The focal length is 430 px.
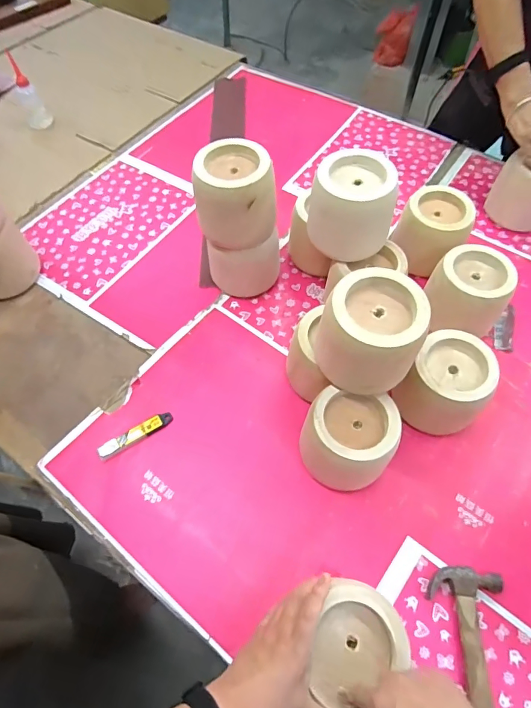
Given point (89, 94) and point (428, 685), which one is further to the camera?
point (89, 94)

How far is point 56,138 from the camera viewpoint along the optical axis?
1.234 meters

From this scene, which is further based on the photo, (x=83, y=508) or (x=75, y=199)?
(x=75, y=199)

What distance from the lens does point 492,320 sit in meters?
0.778

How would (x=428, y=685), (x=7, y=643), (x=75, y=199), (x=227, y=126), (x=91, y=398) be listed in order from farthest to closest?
1. (x=227, y=126)
2. (x=75, y=199)
3. (x=91, y=398)
4. (x=7, y=643)
5. (x=428, y=685)

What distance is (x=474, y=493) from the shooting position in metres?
0.667

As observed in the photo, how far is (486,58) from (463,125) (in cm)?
26.4

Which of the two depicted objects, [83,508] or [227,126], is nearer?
[83,508]

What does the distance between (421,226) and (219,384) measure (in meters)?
0.471

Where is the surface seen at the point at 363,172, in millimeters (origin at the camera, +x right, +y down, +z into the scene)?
(157, -290, 683)

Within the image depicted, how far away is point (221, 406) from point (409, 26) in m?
2.404

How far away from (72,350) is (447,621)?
0.747 meters

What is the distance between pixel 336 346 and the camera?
55.4cm

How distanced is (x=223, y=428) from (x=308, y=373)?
175 millimetres

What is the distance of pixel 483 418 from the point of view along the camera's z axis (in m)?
0.729

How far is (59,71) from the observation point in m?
1.323

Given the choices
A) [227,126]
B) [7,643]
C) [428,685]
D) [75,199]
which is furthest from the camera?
[227,126]

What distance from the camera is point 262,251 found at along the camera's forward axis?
0.768m

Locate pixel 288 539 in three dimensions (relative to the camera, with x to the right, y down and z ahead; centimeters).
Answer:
(3.4, 28.1, 64.6)

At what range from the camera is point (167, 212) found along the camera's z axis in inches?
39.18

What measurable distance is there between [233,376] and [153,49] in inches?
45.19

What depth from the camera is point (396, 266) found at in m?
0.738

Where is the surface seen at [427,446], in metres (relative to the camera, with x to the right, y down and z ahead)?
(0.265, 0.152, 0.700)
